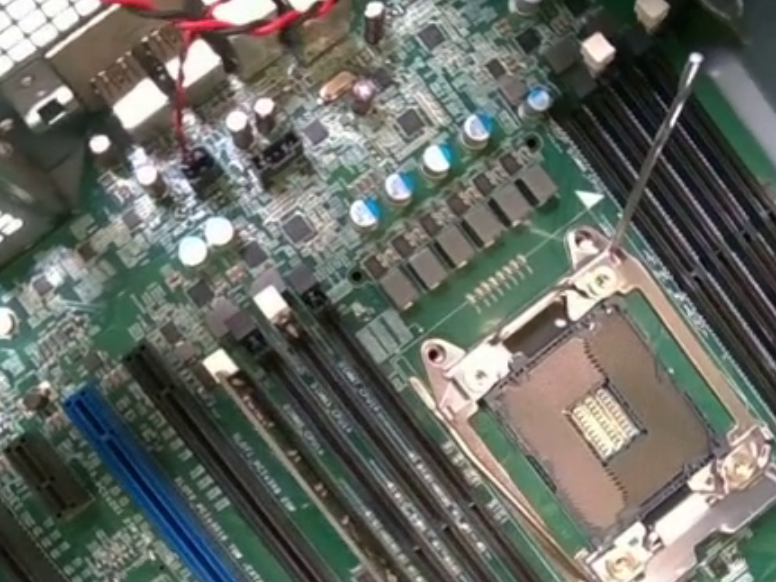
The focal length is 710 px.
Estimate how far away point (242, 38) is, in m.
0.187
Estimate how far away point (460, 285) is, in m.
0.213
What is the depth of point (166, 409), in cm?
19.6
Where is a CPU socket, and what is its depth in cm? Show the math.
Pixel: (613, 422)
Endpoints: (519, 314), (698, 547)
Span in the image = sqrt((698 - 519)^2 + (547 - 314)^2) = 294 px
True span: about 8.6 cm
Distance from the camera = focal length * true span / span in the image = 710 * 8.6 / 294 = 20.8 cm
